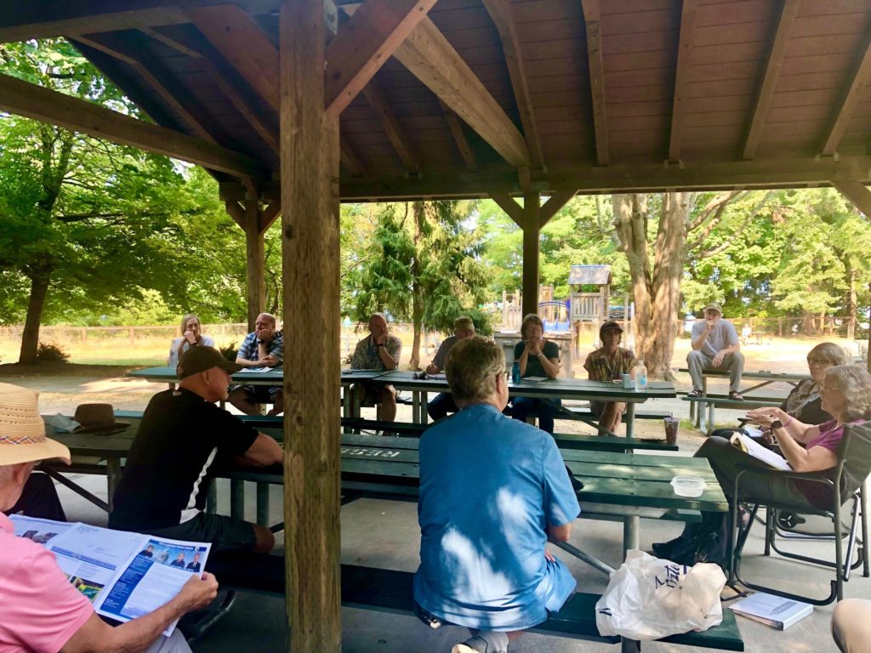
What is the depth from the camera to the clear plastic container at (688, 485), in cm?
250.8
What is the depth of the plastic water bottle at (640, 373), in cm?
500.8
